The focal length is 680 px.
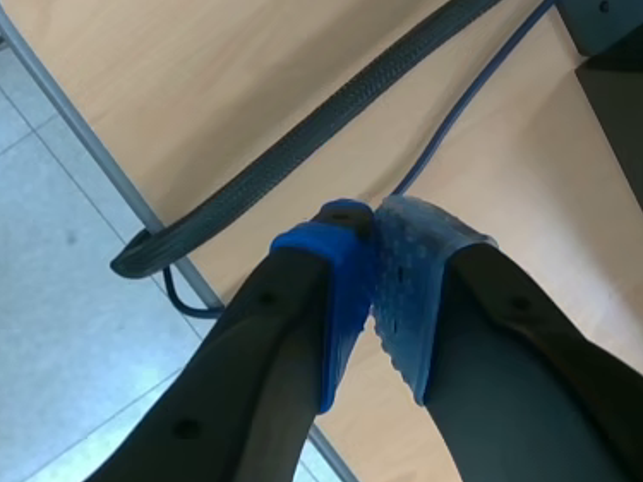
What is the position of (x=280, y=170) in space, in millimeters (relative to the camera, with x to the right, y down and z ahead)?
(-19, -33, 318)

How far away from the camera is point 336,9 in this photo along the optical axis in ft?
1.095

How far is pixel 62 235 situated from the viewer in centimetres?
108.5

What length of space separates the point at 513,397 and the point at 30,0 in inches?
11.82

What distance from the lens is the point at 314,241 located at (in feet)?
0.363

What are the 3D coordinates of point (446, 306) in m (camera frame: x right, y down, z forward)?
(0.019, 0.010, 0.106)

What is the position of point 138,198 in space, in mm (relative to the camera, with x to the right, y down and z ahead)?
(-92, -22, 338)

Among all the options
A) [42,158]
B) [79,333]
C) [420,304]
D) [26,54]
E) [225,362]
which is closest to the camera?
[225,362]

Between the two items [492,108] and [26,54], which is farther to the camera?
[492,108]

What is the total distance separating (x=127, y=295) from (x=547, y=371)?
1.112m

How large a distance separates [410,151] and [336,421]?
0.525 ft

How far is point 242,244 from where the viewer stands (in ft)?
1.163

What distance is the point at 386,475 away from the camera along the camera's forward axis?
0.411 metres

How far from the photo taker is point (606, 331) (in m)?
0.414

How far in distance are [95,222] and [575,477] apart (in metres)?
1.092

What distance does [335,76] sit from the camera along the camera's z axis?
1.123ft

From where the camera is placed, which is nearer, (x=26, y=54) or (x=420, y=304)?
(x=420, y=304)

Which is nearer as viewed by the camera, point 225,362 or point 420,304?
point 225,362

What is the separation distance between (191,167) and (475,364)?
264 millimetres

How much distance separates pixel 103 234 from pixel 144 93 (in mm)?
819

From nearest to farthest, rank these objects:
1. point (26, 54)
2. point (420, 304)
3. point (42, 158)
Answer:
point (420, 304)
point (26, 54)
point (42, 158)

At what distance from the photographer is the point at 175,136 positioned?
33.4 cm

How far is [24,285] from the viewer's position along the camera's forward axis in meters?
1.095
